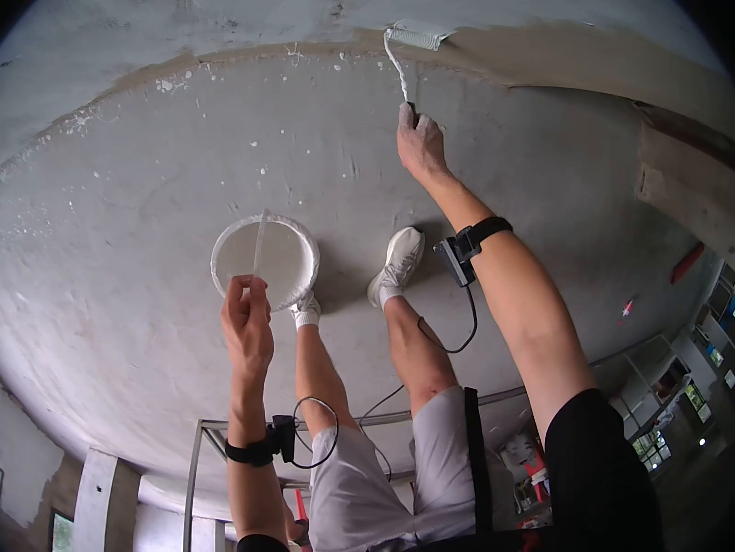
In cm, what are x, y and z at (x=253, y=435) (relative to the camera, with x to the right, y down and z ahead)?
(-14.5, 20.2, 29.7)

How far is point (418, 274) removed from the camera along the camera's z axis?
3.360ft

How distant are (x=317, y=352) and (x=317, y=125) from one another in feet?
1.984

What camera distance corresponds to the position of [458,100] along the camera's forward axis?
2.231 ft

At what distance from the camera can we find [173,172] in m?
0.635

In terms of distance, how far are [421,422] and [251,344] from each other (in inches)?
13.52

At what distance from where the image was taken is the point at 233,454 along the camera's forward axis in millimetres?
281

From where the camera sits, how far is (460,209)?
332 millimetres

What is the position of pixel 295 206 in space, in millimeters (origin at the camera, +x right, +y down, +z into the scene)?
(-204, -200, 771)

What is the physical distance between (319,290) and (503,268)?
766 millimetres

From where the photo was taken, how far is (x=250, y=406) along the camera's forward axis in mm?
301

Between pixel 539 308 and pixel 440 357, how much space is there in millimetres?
361

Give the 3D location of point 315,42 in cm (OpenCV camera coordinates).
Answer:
(-10.6, -52.0, 45.8)

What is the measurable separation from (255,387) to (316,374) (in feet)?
1.130

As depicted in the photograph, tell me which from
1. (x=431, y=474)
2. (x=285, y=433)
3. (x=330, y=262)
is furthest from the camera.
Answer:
(x=330, y=262)

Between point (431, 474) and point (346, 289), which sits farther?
point (346, 289)

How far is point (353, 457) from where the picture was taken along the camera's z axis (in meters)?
0.459

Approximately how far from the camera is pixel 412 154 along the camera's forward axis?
0.364m

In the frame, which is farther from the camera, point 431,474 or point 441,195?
point 431,474

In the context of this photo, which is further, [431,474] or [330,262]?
[330,262]

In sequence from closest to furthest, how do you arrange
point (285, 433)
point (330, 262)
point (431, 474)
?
1. point (285, 433)
2. point (431, 474)
3. point (330, 262)

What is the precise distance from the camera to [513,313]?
0.895ft

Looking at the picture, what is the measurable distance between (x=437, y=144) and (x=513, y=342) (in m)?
0.285
